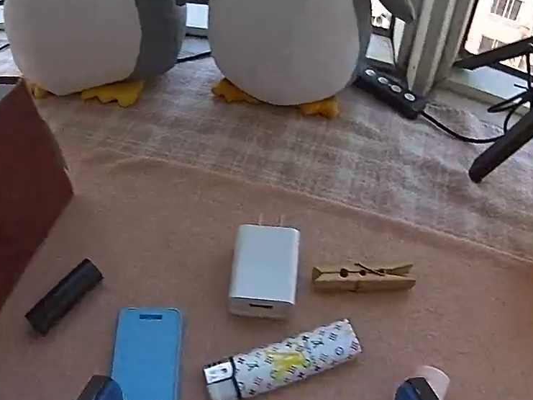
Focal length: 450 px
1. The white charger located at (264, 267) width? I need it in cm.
3.6
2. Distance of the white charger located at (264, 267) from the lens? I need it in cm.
24.0
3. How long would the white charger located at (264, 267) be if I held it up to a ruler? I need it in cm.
5.1
